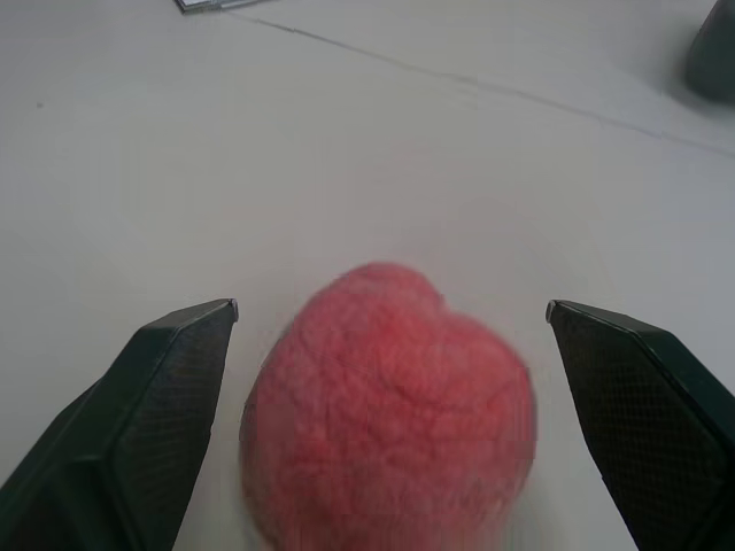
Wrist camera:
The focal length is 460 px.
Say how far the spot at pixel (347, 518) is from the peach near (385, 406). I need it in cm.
About 1.7 centimeters.

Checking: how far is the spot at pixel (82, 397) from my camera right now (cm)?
Approximately 6.2 centimeters.

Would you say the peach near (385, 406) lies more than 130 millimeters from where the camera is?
No

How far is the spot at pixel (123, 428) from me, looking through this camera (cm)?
Depth: 5.6 centimeters.

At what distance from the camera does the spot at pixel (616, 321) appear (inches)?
3.1 inches.

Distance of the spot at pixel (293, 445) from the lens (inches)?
It's 2.8 inches away.

